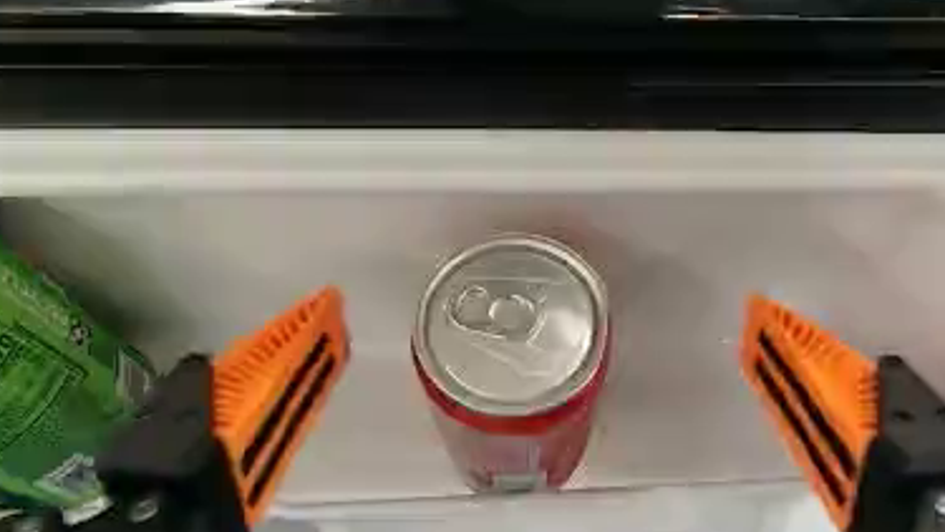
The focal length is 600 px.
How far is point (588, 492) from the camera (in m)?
0.22
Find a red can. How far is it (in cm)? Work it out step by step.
Location: (512, 326)
Endpoints: (417, 363), (606, 363)
Apparent size = 606 - 417 = 189 px
Physical size ≈ 4.9 cm
Distance = focal length × physical size / apparent size = 600 × 4.9 / 189 = 15.6 cm
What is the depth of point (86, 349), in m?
0.19
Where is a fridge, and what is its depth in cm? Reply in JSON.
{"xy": [210, 144], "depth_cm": 14.5}
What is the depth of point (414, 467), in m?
0.22
